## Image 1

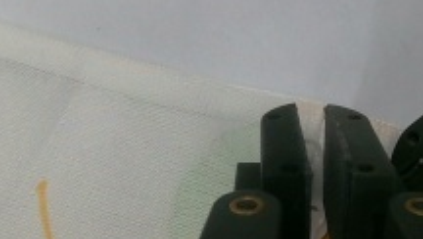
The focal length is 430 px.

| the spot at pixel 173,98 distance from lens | 130 mm. |
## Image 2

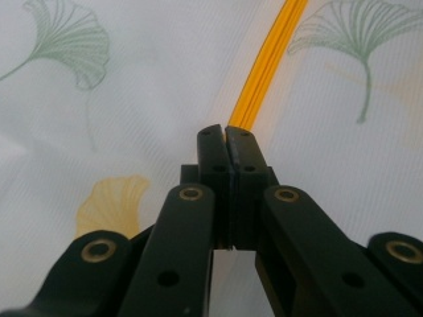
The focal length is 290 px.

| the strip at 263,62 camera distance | 132 mm. |
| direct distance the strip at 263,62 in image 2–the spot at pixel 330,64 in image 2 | 31 mm. |
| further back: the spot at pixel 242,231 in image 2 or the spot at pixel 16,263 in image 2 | The spot at pixel 16,263 in image 2. |
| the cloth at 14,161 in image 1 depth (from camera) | 128 mm. |
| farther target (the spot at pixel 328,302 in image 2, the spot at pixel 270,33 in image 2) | The spot at pixel 270,33 in image 2. |
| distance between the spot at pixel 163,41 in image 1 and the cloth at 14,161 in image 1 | 55 mm. |
